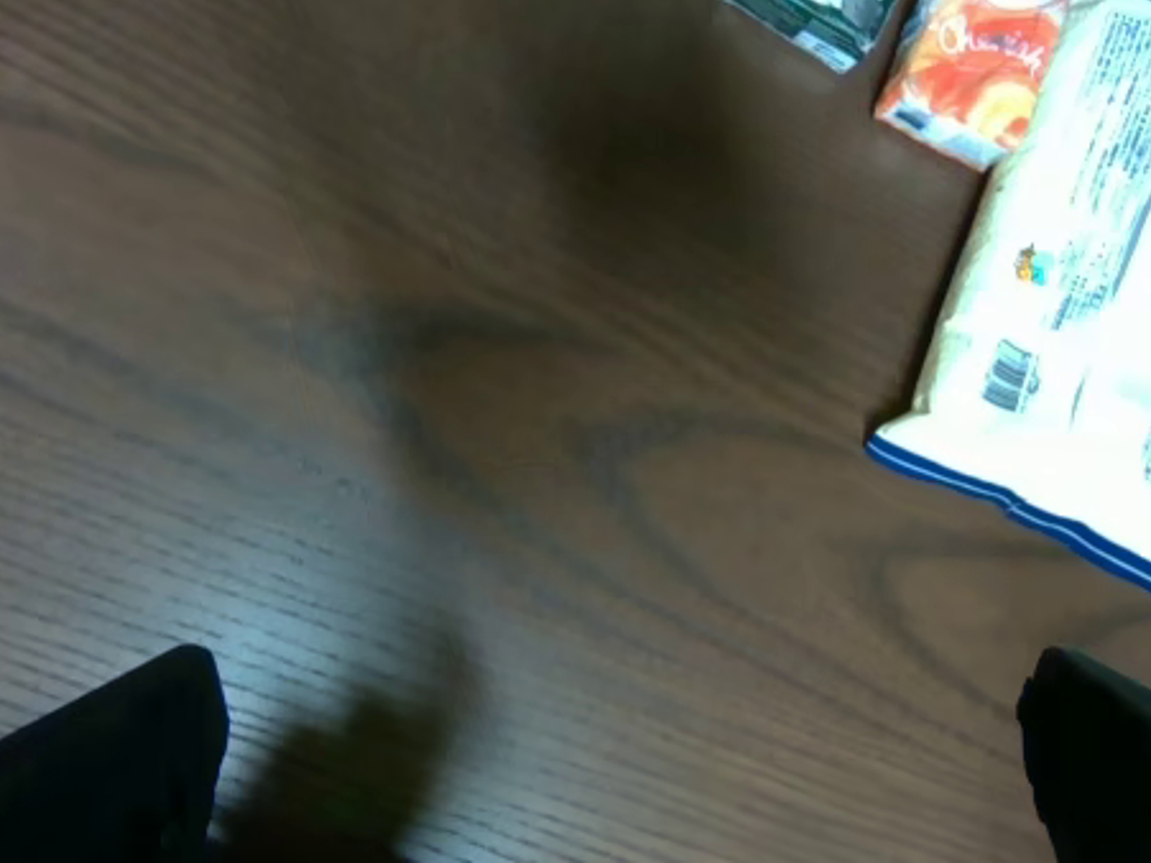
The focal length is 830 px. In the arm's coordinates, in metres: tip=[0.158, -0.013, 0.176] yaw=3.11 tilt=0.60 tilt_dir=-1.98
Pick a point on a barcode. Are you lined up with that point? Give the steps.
Barcode: pixel (1009, 379)
Where the gripper would land if lowered straight down: (471, 556)
Gap right in the image ≈ 0.185 m
Gap up in the image ≈ 0.064 m
Image right, in the arm's axes = (cos(yaw), sin(yaw)) = (cos(3.11), sin(3.11)) = (-1.000, 0.032)
Image up, in the arm's axes = (-sin(yaw), cos(yaw)) = (-0.032, -1.000)
Move = gap right · image right + gap up · image up = 0.185 · (-1.000, 0.032) + 0.064 · (-0.032, -1.000) = (-0.187, -0.058) m
Goal = tip + move = (0.158, -0.013) + (-0.187, -0.058) = (-0.029, -0.071) m
Length of the move = √((-0.187)² + (-0.058)²) = 0.196 m
Lined up (within 0.02 m)? 0.196 ≥ 0.02, so no
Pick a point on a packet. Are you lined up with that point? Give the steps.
Packet: pixel (981, 31)
Where the gripper would land if lowered straight down: (471, 556)
Gap right in the image ≈ 0.175 m
Gap up in the image ≈ 0.191 m
Image right, in the arm's axes = (cos(yaw), sin(yaw)) = (cos(3.11), sin(3.11)) = (-1.000, 0.032)
Image up, in the arm's axes = (-sin(yaw), cos(yaw)) = (-0.032, -1.000)
Move = gap right · image right + gap up · image up = 0.175 · (-1.000, 0.032) + 0.191 · (-0.032, -1.000) = (-0.181, -0.185) m
Goal = tip + move = (0.158, -0.013) + (-0.181, -0.185) = (-0.023, -0.198) m
Length of the move = √((-0.181)² + (-0.185)²) = 0.259 m
Lined up (within 0.02 m)? 0.259 ≥ 0.02, so no
